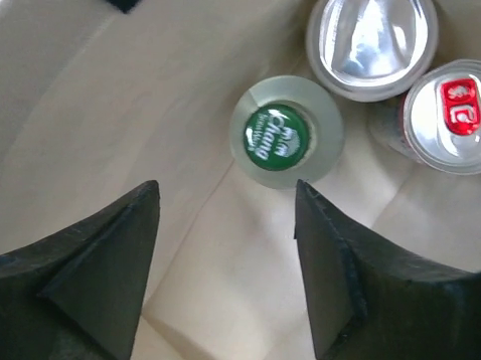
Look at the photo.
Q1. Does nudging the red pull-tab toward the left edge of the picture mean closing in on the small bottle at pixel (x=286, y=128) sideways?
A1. yes

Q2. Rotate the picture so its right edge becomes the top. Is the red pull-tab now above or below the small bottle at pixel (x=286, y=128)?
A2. above

